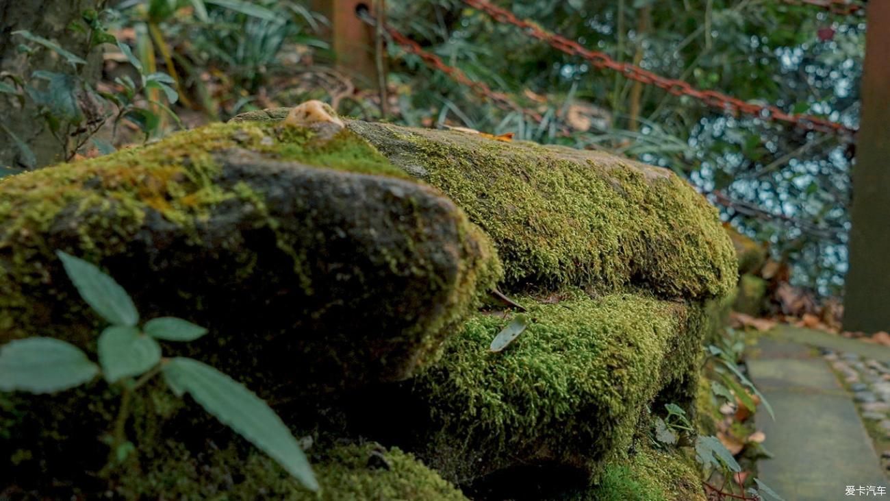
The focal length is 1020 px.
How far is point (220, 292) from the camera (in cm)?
52.6
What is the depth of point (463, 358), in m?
0.617
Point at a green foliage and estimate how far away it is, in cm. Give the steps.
Location: (239, 414)
Endpoints: (172, 358), (318, 485)
Apparent size = sqrt((318 - 172)^2 + (485 - 358)^2) = 194 px
Actual size: about 8.9 cm
Depth = focal length * actual size / apparent size = 1020 * 8.9 / 194 = 46.8 cm
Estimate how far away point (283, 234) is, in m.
0.517
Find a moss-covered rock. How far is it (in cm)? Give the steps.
Location: (569, 211)
Endpoints: (241, 115), (736, 275)
Apparent size = sqrt((736 - 241)^2 + (275 - 115)^2) = 520 px
Actual size: about 37.8 cm
Depth = focal length * actual size / apparent size = 1020 * 37.8 / 520 = 74.1 cm
